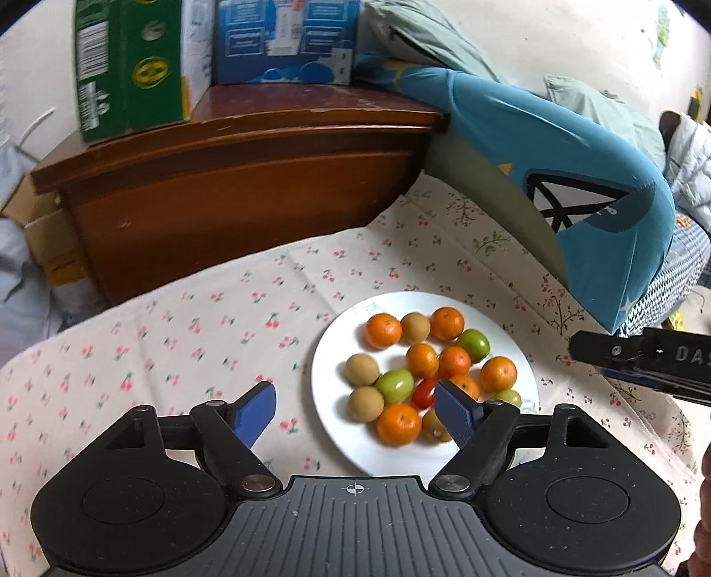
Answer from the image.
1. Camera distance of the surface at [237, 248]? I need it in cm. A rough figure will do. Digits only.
40
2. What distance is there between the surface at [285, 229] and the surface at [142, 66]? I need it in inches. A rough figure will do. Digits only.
11
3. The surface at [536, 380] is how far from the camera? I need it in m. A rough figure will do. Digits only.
0.30
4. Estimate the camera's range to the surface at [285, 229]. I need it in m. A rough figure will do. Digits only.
0.41
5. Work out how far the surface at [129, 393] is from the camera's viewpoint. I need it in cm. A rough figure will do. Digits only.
23
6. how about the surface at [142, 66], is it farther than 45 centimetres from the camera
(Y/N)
N.
